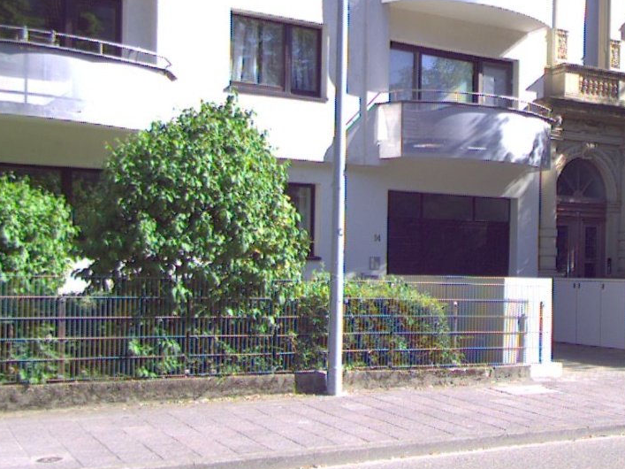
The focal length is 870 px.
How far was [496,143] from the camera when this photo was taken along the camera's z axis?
1687cm

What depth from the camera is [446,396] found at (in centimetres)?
921

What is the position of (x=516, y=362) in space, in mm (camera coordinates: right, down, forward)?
(2734, 1642, 11389)

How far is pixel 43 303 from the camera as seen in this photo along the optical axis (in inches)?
369

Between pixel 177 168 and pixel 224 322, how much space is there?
176 cm

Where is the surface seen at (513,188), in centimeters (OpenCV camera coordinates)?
(436, -97, 1860)

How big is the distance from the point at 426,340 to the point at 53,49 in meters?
6.94

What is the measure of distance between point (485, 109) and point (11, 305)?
34.4 feet

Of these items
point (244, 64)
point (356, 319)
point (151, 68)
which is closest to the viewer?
point (356, 319)

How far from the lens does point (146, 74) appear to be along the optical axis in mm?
14420

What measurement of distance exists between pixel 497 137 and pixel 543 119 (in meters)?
1.70

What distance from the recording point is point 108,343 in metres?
11.0

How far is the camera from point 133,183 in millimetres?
9320

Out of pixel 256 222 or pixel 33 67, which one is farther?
pixel 33 67

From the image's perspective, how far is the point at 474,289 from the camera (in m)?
12.0

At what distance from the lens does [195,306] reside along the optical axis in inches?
383

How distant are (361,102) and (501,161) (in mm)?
3701

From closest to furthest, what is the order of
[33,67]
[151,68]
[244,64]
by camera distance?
[33,67], [151,68], [244,64]

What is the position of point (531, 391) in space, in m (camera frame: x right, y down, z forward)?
(2.52, 1.74, 9.78)

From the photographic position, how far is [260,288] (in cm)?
1000

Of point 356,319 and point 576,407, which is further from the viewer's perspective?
point 356,319

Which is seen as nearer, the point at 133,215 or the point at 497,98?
the point at 133,215

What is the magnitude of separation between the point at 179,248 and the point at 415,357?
132 inches
